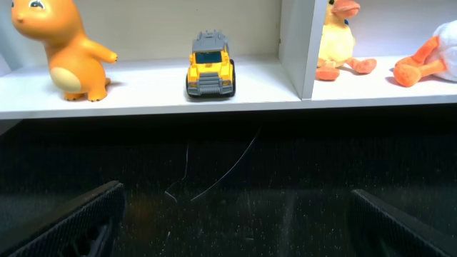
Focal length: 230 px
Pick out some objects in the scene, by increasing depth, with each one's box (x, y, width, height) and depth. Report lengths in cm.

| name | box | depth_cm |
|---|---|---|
| yellow toy truck | [186, 31, 50, 67] | 27.7 |
| orange dinosaur figure | [11, 0, 107, 101] | 28.7 |
| white plush toy | [393, 21, 64, 66] | 29.1 |
| yellow plush duck | [316, 0, 61, 81] | 32.6 |

